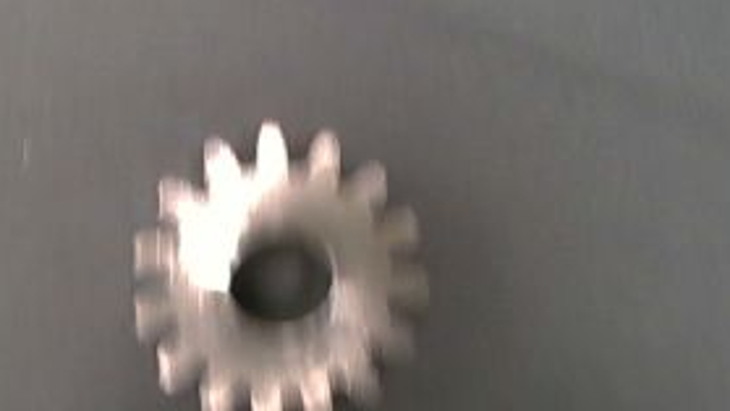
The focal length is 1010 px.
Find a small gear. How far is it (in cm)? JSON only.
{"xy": [281, 278], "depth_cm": 17.4}
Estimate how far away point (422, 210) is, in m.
0.177
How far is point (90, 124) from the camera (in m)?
0.166
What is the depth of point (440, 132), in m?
0.175
